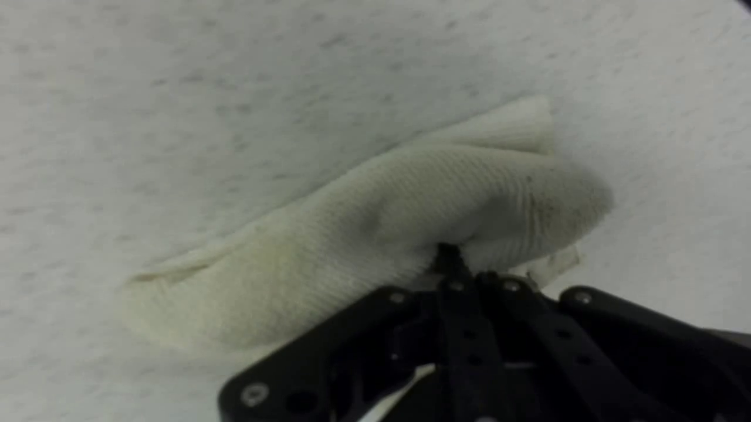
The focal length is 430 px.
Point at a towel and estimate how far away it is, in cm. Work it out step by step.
Pixel: (281, 281)
Opposite edges: (144, 335), (588, 171)
Size in the image = sqrt((588 - 144)^2 + (335 - 171)^2) = 473 px
Actual size: about 16.6 cm
Distance from the camera = focal length * actual size / size in the image = 430 * 16.6 / 473 = 15.1 cm
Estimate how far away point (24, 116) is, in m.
0.110
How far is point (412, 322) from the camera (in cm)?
11.9
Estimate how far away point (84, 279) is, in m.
0.134
